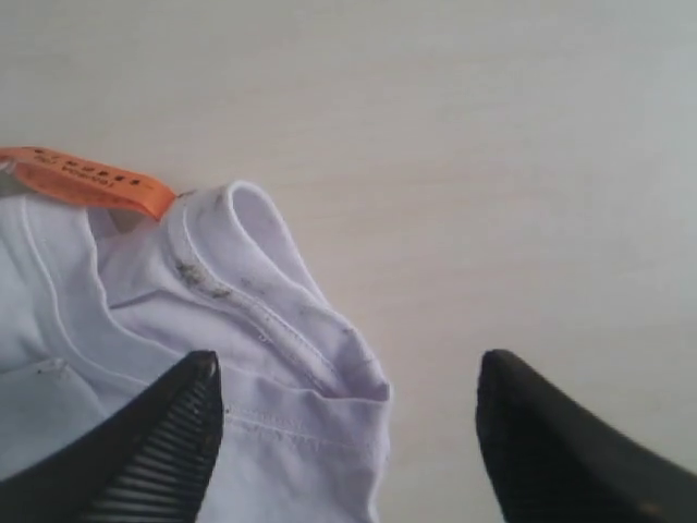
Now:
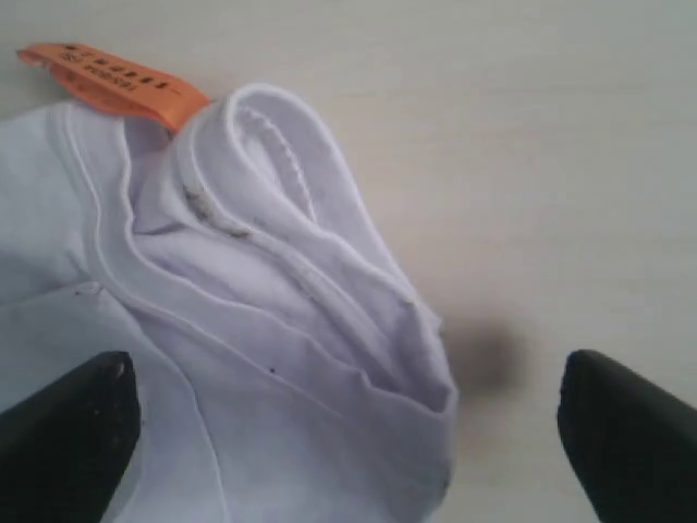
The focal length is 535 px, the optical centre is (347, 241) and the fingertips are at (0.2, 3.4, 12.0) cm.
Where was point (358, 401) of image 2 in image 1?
[311, 413]
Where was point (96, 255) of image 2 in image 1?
[58, 333]
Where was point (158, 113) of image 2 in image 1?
[141, 204]
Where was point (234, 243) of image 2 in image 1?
[207, 303]
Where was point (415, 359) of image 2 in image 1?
[359, 368]
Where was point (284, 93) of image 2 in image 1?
[254, 186]
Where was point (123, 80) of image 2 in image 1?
[100, 178]
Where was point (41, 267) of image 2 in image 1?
out of view
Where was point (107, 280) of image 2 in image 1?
[71, 355]
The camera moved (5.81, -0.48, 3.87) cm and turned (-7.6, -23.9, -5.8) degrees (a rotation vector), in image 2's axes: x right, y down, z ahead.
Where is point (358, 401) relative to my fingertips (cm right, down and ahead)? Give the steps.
In image 1: (311, 413)
Lens distortion: small
Corrected for the turn = (311, 413) rotated by (7.6, 23.9, 5.8) degrees = (525, 351)
Disparity in x = 525 - 358 = 167 px
Pixels from centre = 525 - 347 = 178 px
Depth = (focal length · move right - pixels from centre · move ahead) / disparity = (535 · 5.81 - 178 · 3.87) / 167 = (3108.35 - 688.86) / 167 = 2419.49 / 167 = 14.5 cm
Right of the camera = (x - centre x) · depth / focal length = (358 - 347) · 14.5 / 535 = 0.3 cm
Down from the camera = (y - centre y) · depth / focal length = (401 - 241) · 14.5 / 535 = 4.3 cm
Offset = (right, down, depth) - fingertips = (0.3, 4.3, 14.5) - (0.2, 3.4, 12.0) = (0.1, 0.9, 2.5) cm
Between the fingers? no
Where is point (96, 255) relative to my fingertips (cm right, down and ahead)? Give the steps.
In image 1: (58, 333)
Lens distortion: small
Corrected for the turn = (58, 333) rotated by (7.6, 23.9, 5.8) degrees = (303, 238)
Disparity in x = 303 - 96 = 207 px
Pixels from centre = 303 - 347 = -44 px
Depth = (focal length · move right - pixels from centre · move ahead) / disparity = (535 · 5.81 - (-44) · 3.87) / 207 = (3108.35 - (-170.28)) / 207 = 3278.63 / 207 = 15.8 cm
Right of the camera = (x - centre x) · depth / focal length = (96 - 347) · 15.8 / 535 = -7.4 cm
Down from the camera = (y - centre y) · depth / focal length = (255 - 241) · 15.8 / 535 = 0.4 cm
Offset = (right, down, depth) - fingertips = (-7.4, 0.4, 15.8) - (0.2, 3.4, 12.0) = (-7.6, -3.0, 3.8) cm
Between the fingers? no
